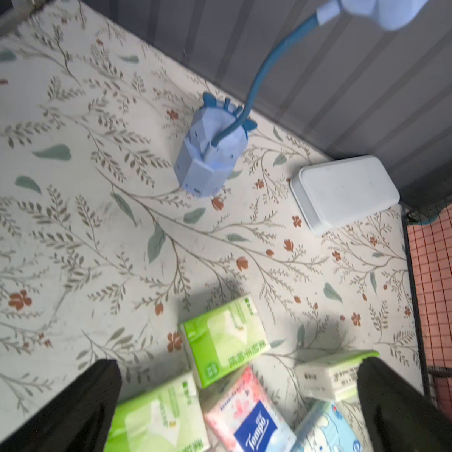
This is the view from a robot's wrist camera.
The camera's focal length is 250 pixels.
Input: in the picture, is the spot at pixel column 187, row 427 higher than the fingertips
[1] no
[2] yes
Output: [1] no
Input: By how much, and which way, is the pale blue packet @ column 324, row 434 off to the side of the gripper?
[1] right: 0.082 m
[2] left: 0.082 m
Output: [1] right: 0.082 m
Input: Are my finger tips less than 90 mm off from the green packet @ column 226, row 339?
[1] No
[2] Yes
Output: [1] No
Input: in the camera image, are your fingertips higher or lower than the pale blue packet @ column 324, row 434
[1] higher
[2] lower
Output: [1] higher
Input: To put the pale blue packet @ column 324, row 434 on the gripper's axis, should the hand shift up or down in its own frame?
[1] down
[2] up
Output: [1] down
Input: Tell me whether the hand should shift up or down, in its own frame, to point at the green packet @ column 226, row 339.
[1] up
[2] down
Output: [2] down
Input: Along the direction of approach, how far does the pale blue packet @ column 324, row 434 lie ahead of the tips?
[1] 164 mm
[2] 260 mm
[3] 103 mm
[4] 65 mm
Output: [4] 65 mm
